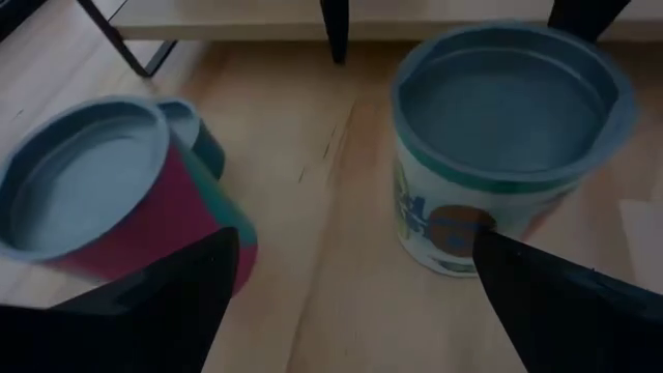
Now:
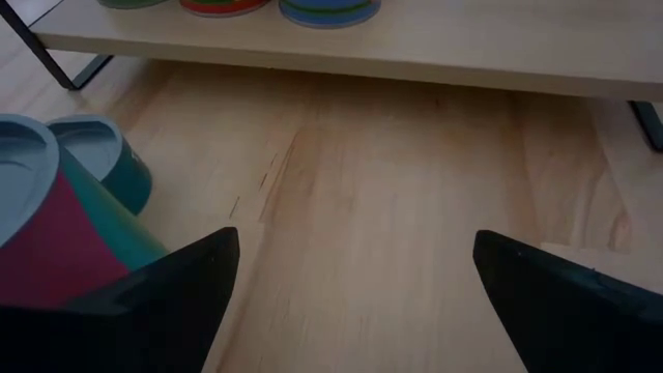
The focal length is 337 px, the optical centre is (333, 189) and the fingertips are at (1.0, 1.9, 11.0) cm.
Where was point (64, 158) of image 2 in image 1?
[170, 130]
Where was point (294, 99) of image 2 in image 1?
[348, 72]
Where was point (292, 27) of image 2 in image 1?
out of view
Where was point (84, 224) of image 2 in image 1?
[190, 187]
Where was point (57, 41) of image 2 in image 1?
[131, 32]
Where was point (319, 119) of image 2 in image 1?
[374, 90]
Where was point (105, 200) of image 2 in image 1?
[201, 167]
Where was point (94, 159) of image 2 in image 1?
[184, 132]
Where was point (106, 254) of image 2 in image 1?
[206, 214]
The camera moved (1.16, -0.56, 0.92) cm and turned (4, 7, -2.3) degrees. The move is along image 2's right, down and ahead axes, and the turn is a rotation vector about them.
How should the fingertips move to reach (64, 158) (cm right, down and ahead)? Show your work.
In image 1: (170, 130)
Lens distortion: small
Without the rotation = (170, 130) rotated by (-4, -7, 2.3) degrees = (120, 143)
Disparity in x = 120 - 64 = 56 px
Pixels from centre = 120 - 333 = -213 px
Depth = (focal length * move right - pixels from centre * move ahead) / disparity = (337 * 1.16 - (-213) * 0.92) / 56 = (390.92 - (-195.96)) / 56 = 586.88 / 56 = 10.5 cm
Right of the camera = (x - centre x) * depth / focal length = (64 - 333) * 10.5 / 337 = -8.4 cm
Down from the camera = (y - centre y) * depth / focal length = (158 - 189) * 10.5 / 337 = -1.0 cm
From the fingertips = (right, down, depth) - fingertips = (-8.4, -1.0, 10.5) - (1.0, 1.9, 11.0) = (-9.4, -2.9, -0.5) cm
If I closed now, would that point be between the fingertips? no
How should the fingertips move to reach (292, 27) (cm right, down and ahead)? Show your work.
In image 1: out of view, so can't triangulate
Estimated depth: about 20.4 cm
Right of the camera = (x - centre x) * depth / focal length = (292 - 333) * 20.4 / 337 = -2.5 cm
Down from the camera = (y - centre y) * depth / focal length = (27 - 189) * 20.4 / 337 = -9.8 cm
From the fingertips = (right, down, depth) - fingertips = (-2.5, -9.8, 20.4) - (1.0, 1.9, 11.0) = (-3.5, -11.7, 9.4) cm
If I closed now, would that point be between the fingertips? no
